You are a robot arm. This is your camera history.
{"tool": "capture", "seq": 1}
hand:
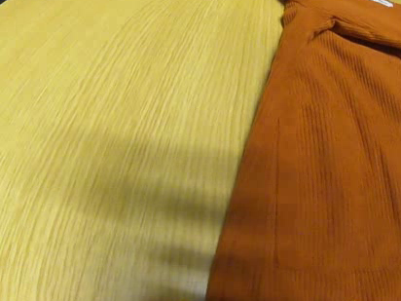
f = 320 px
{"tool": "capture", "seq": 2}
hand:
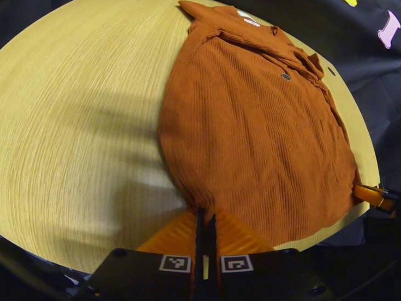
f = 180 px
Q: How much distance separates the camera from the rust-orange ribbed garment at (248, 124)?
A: 19.2 centimetres, roughly.
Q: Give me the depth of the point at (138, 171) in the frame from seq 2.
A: 14.2 centimetres.
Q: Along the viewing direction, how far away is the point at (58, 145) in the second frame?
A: The point at (58, 145) in the second frame sits about 11.9 centimetres away.
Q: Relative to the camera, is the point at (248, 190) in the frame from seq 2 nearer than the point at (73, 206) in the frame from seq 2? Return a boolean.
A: False
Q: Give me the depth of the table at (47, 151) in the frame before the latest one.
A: The camera is 18.2 centimetres from the table at (47, 151) in the frame before the latest one.
